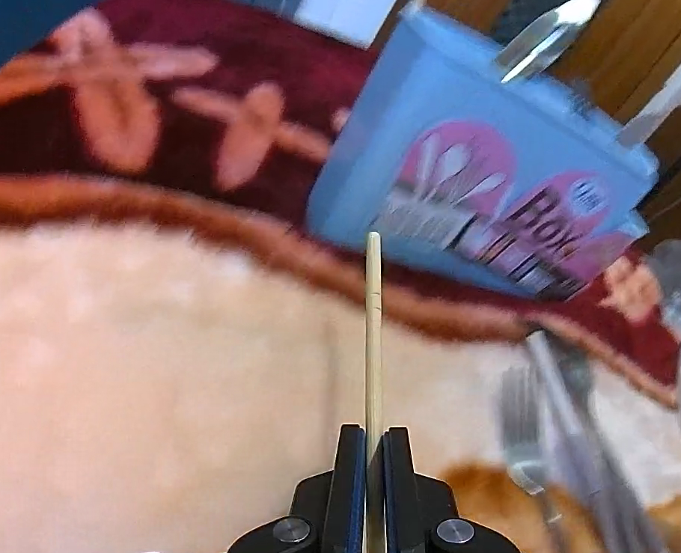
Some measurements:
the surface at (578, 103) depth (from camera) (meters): 0.22
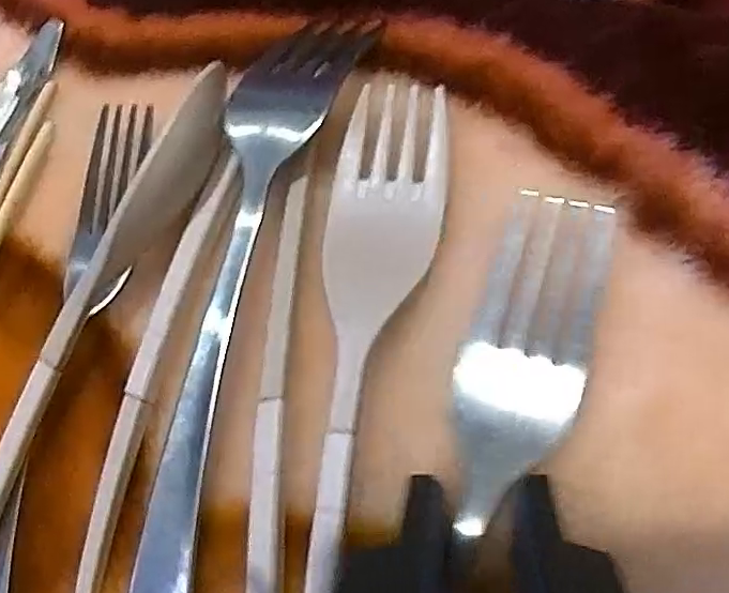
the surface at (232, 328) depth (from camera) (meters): 0.14
